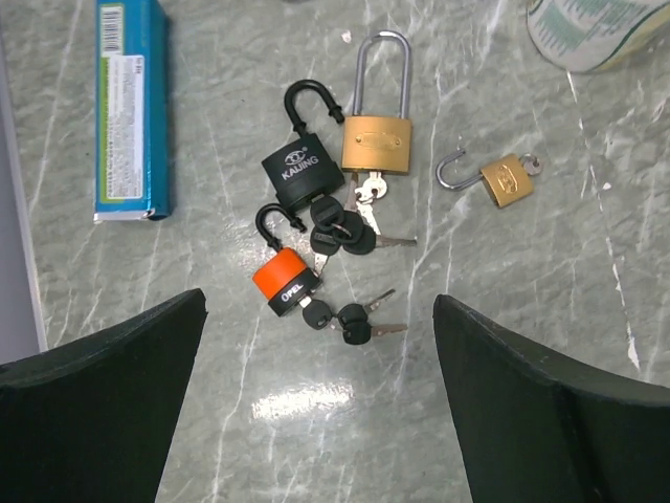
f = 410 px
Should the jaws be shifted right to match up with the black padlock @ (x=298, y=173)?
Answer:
No.
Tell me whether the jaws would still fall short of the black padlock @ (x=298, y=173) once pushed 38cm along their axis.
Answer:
No.
